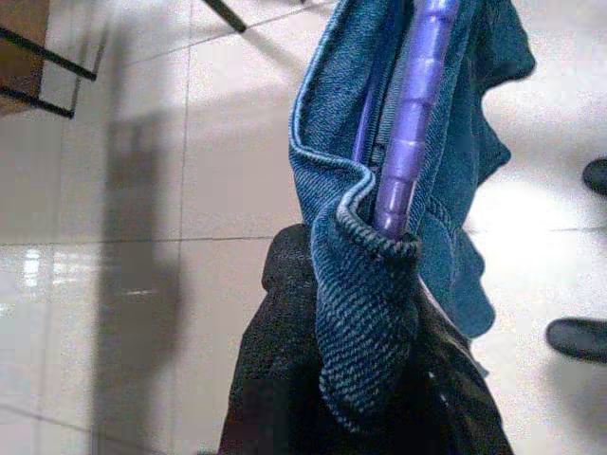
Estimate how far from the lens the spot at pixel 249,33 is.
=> ~38.1 in
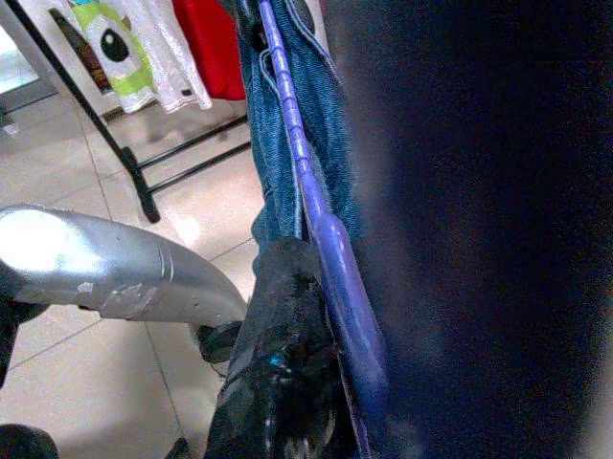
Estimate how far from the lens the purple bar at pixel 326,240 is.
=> ~2.9 in
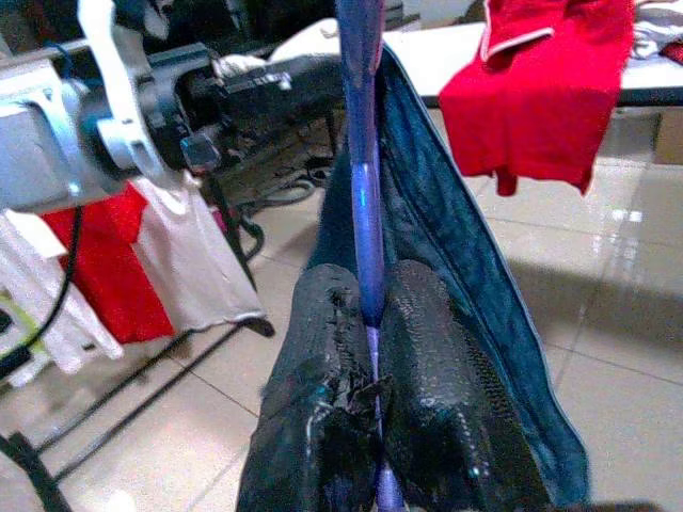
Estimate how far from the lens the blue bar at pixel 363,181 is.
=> ~3.5 in
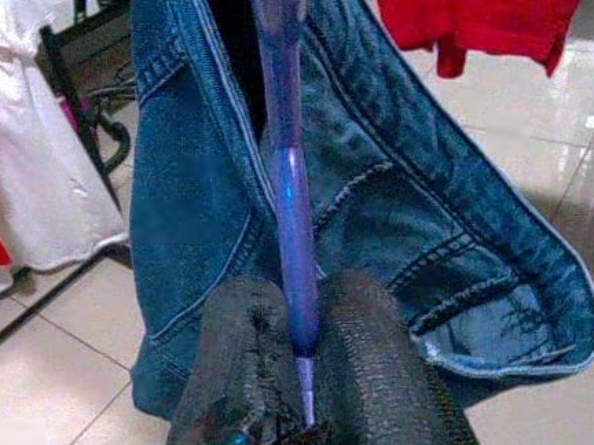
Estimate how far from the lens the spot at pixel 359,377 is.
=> ~2.6 in
